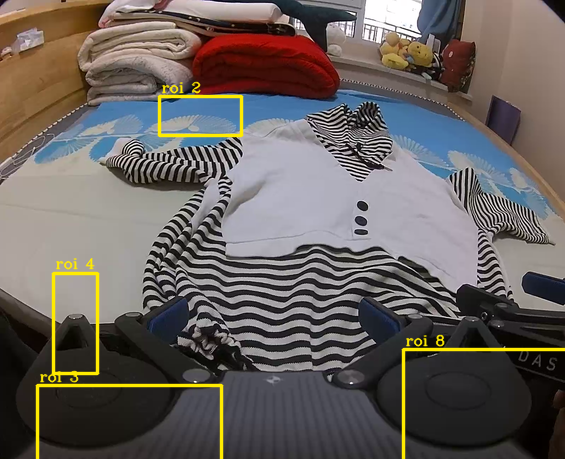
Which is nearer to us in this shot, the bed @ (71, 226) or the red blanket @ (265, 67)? The bed
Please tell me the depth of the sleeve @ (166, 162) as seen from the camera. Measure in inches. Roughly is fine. 17 in
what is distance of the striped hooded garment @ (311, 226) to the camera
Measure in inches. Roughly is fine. 14 in
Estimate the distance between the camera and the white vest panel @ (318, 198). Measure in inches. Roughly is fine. 16 in
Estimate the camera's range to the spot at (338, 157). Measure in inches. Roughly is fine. 21 in
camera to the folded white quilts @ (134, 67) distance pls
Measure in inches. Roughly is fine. 31 in
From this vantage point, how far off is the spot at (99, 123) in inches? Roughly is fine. 29 in
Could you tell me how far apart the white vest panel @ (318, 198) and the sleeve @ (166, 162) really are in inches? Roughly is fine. 11 in
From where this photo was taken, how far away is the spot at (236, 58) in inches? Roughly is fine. 31 in
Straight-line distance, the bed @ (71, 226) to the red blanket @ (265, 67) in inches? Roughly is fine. 33 in
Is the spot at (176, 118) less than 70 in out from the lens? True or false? True
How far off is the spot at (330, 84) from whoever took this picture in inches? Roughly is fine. 34 in
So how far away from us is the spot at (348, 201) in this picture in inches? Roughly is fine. 17 in
